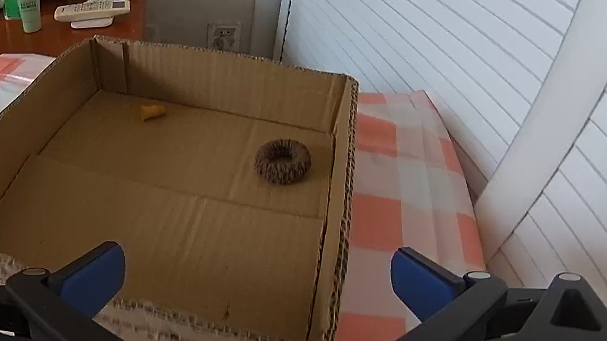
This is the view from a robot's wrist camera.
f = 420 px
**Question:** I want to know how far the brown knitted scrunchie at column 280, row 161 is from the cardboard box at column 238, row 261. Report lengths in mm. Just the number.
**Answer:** 95

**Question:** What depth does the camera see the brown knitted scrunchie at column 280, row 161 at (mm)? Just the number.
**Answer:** 330

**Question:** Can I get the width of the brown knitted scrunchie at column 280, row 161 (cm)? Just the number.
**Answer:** 4.4

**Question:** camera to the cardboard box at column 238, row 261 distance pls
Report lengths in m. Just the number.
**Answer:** 0.269

